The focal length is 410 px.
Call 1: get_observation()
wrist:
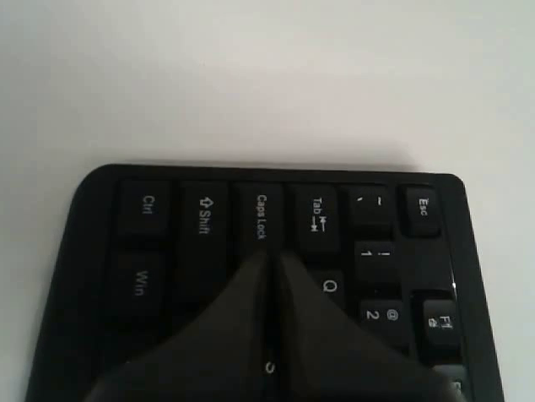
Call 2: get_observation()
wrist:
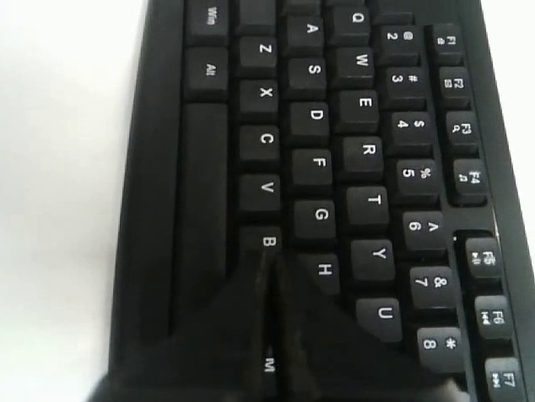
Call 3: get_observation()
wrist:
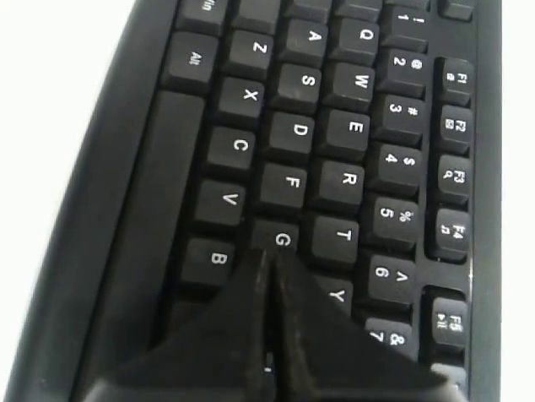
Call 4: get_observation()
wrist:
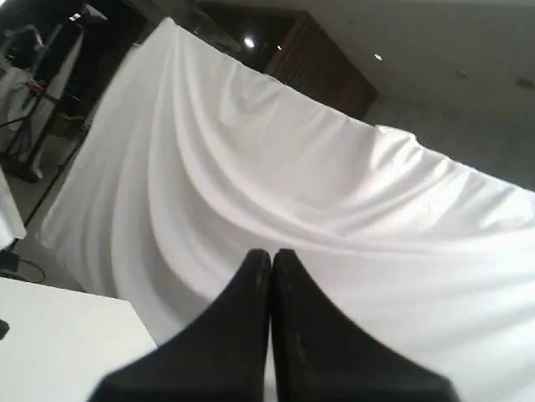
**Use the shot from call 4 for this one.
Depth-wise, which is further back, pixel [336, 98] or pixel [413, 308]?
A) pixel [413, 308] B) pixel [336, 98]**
B

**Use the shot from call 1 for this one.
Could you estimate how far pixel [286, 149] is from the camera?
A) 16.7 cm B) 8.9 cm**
A

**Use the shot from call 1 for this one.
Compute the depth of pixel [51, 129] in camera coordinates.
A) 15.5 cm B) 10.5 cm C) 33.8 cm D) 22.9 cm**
A

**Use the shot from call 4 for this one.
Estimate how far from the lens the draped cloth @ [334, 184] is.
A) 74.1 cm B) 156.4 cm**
B

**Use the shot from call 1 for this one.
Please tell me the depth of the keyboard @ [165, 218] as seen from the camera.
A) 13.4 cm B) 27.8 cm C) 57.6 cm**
A

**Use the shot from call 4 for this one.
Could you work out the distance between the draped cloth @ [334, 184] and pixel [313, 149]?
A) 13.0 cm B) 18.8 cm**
B

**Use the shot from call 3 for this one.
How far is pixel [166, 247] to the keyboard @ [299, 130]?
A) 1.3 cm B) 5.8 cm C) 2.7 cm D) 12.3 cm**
B

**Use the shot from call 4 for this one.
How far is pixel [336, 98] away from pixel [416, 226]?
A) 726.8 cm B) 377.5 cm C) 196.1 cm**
B

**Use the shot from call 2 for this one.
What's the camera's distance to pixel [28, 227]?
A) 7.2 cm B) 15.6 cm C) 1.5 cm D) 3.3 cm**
B

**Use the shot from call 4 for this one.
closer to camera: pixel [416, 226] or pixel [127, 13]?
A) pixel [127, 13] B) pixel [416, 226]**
B

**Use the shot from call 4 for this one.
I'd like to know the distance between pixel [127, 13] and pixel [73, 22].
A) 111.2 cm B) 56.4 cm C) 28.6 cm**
B

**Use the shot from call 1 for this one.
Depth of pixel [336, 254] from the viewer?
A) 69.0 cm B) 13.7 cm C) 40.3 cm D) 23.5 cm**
B

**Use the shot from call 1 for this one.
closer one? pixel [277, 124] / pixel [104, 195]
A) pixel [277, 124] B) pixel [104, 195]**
B

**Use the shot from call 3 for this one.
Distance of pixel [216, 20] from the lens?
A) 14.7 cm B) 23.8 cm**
A

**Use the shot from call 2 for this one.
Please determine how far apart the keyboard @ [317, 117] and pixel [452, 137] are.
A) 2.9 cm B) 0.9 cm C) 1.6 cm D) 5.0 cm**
D

